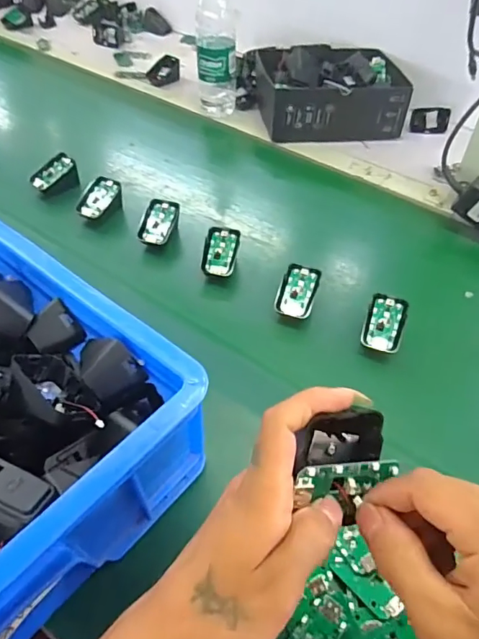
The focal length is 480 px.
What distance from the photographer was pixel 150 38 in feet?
3.900

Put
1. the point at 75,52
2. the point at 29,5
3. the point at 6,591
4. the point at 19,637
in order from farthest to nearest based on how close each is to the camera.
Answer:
1. the point at 29,5
2. the point at 75,52
3. the point at 19,637
4. the point at 6,591

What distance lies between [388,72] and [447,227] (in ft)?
1.169

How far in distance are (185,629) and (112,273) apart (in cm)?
51.4

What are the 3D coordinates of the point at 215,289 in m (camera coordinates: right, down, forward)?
(-0.031, -0.040, 0.641)

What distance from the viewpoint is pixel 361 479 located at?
0.244 metres

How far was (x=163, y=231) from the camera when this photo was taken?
2.155ft

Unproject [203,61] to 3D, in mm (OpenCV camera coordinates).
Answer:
(-61, -443, 831)

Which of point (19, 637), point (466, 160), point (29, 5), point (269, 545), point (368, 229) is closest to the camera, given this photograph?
point (269, 545)

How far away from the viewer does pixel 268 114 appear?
83.9cm

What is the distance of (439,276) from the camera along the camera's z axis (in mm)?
786

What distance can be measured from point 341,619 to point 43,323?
1.112ft

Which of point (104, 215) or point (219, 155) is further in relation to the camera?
point (219, 155)

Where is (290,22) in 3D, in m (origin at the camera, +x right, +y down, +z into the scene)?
(0.111, -0.642, 1.040)

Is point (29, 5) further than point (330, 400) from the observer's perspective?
Yes

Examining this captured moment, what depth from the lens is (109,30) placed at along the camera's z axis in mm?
1123

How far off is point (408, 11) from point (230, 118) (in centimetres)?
39.4

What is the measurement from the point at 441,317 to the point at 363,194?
0.844 ft

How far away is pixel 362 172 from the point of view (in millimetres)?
784

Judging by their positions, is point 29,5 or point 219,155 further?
point 29,5

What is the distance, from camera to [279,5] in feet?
3.397

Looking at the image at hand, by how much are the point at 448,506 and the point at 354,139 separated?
766 mm

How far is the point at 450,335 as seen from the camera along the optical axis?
822 millimetres
